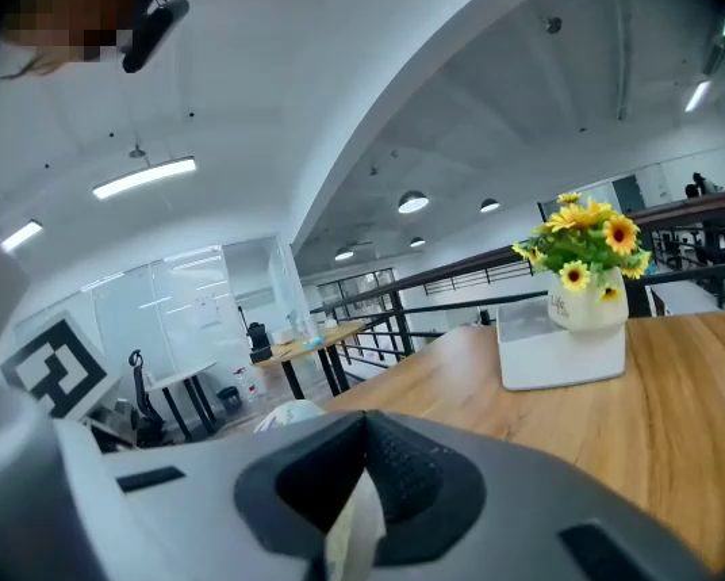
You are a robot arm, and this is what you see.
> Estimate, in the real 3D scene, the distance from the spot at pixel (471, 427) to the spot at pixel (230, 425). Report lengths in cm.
274.4 centimetres
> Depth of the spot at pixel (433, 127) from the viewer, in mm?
3066 millimetres
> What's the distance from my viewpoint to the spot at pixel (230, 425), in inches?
73.2 inches
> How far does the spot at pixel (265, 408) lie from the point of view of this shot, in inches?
85.1 inches
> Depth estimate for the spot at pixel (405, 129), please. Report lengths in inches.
117.2 inches
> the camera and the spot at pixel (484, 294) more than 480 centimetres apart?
yep
